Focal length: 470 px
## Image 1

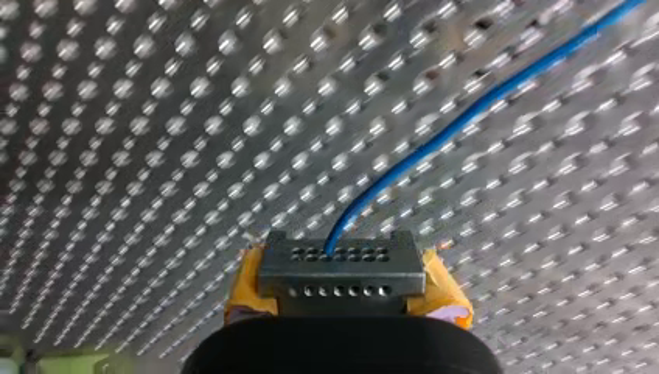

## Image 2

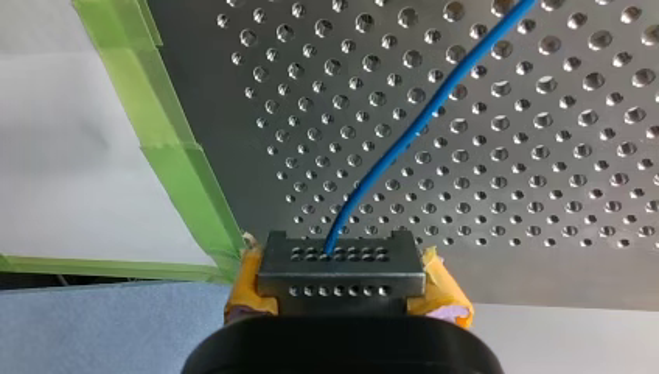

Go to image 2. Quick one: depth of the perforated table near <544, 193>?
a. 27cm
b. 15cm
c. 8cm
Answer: a. 27cm
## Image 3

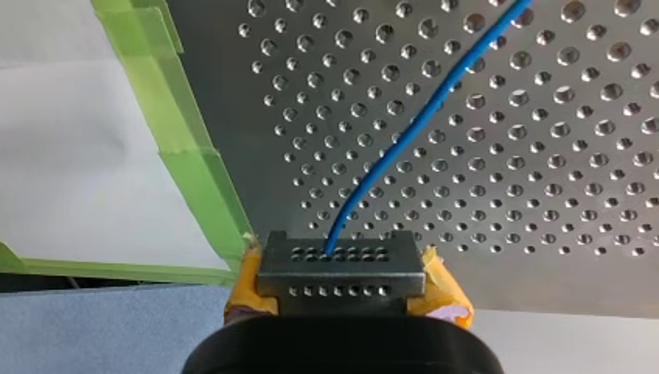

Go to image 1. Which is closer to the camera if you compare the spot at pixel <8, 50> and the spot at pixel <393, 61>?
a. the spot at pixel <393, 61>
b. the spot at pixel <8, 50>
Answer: a. the spot at pixel <393, 61>
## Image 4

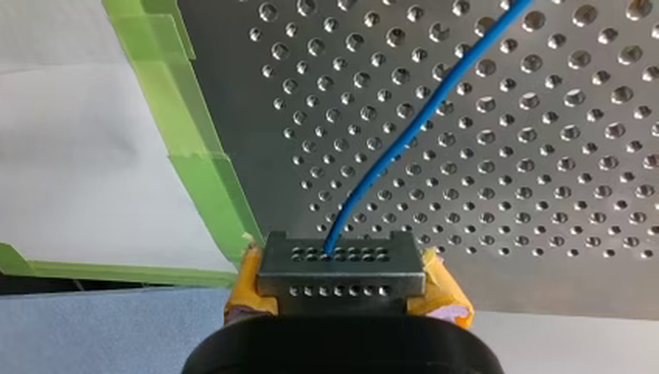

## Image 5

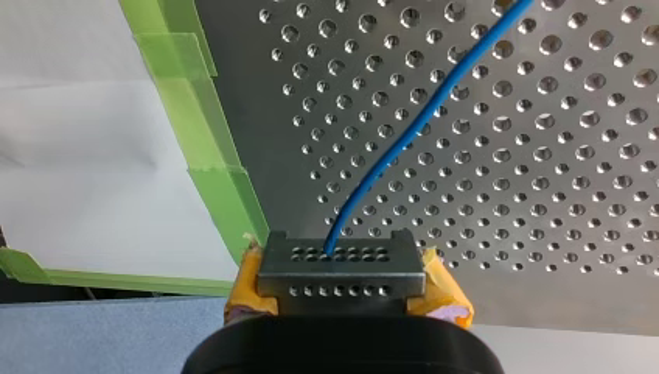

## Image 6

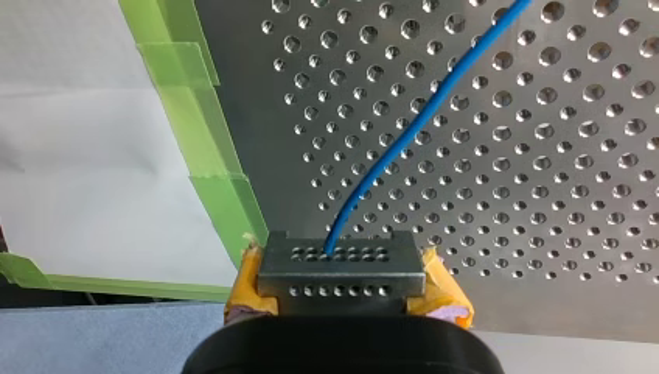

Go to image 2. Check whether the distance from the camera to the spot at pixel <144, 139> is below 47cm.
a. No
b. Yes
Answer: b. Yes
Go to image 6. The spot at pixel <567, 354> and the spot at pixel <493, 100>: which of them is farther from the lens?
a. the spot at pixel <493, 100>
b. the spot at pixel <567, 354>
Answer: b. the spot at pixel <567, 354>
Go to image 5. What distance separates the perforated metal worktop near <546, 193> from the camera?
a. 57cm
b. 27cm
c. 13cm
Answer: b. 27cm
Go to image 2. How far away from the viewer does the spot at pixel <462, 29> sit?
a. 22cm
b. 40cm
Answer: a. 22cm
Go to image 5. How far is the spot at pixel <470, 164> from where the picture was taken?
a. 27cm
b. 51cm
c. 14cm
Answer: a. 27cm
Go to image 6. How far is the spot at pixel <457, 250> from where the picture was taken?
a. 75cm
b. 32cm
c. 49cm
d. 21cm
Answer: b. 32cm
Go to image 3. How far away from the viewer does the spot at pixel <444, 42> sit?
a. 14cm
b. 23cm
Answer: b. 23cm
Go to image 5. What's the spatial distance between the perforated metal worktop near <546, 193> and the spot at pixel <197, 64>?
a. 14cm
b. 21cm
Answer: b. 21cm
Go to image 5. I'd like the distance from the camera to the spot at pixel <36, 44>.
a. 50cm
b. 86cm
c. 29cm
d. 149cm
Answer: c. 29cm
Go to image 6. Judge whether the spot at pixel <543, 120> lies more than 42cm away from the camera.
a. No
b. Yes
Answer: a. No
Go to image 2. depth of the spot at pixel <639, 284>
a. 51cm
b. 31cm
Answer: b. 31cm
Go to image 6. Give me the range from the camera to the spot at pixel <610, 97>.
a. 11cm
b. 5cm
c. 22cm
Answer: c. 22cm
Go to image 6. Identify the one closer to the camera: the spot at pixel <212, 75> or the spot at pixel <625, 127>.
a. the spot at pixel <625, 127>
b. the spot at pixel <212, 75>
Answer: a. the spot at pixel <625, 127>
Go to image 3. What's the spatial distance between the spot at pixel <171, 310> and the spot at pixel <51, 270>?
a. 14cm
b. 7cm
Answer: a. 14cm
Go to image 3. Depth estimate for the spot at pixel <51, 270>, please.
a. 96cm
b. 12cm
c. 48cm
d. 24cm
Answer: c. 48cm
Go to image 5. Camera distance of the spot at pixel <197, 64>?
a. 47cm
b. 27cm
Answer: b. 27cm
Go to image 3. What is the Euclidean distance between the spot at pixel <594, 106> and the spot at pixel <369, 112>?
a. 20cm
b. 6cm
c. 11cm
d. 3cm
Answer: c. 11cm
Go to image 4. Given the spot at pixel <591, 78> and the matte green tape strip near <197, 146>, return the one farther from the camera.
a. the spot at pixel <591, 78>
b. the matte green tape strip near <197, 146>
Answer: b. the matte green tape strip near <197, 146>
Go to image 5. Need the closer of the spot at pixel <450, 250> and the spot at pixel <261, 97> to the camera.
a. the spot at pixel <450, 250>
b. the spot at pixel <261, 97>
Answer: b. the spot at pixel <261, 97>
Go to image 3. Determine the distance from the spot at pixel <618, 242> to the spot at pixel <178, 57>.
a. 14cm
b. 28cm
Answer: b. 28cm
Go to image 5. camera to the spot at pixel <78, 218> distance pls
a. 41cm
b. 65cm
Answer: a. 41cm
